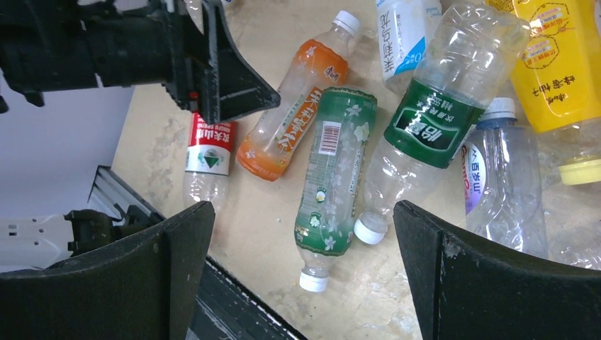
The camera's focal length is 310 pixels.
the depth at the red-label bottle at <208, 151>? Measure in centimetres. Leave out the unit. 43.7
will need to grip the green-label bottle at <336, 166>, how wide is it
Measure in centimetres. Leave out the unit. 5.6
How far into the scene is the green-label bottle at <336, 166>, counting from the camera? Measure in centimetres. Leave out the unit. 31.1
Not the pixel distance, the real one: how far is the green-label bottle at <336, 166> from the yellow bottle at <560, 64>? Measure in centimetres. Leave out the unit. 19.4
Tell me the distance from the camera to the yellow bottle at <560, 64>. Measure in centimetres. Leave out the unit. 22.0
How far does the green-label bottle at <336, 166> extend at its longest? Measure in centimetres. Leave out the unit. 21.7
